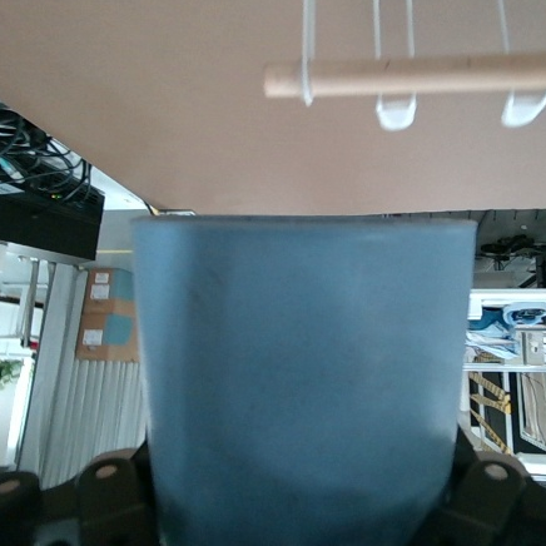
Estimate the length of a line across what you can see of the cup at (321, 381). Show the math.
Actual size ≈ 6.6 cm
Edges: (143, 381), (460, 381)
Apparent size = 460 - 143 = 317 px
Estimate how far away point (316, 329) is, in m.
0.088
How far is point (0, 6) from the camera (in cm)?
40.2
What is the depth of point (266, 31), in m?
0.426
